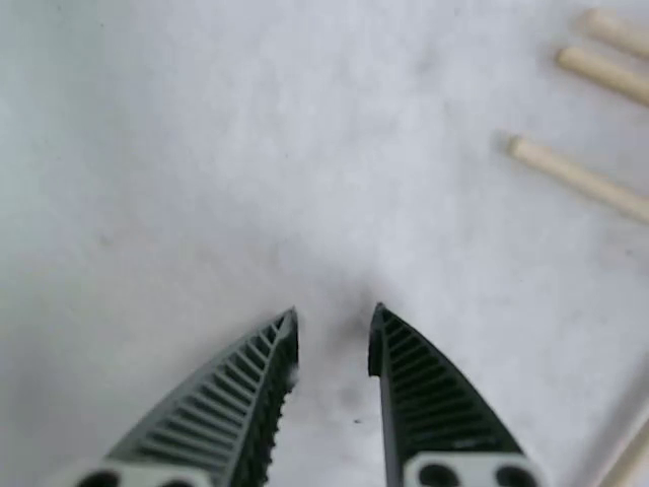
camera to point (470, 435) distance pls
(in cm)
Around 8.1cm.
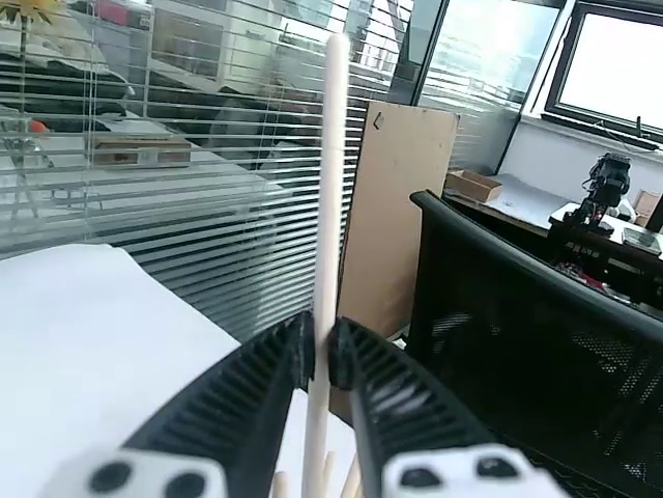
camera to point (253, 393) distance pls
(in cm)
Around 9.9cm.
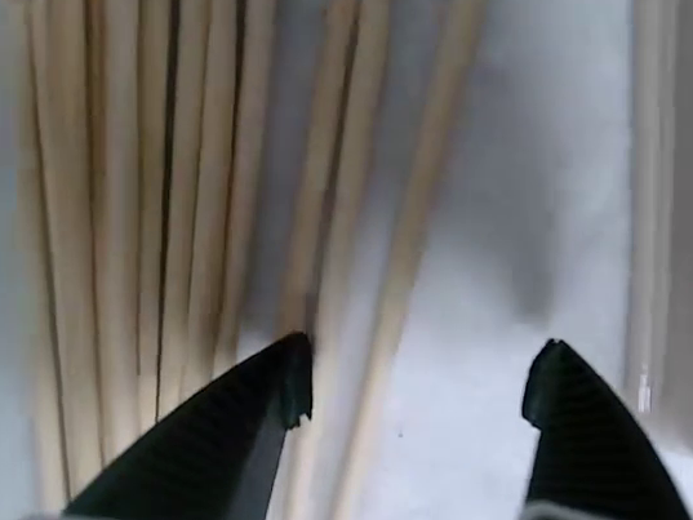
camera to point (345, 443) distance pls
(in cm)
Around 15.0cm.
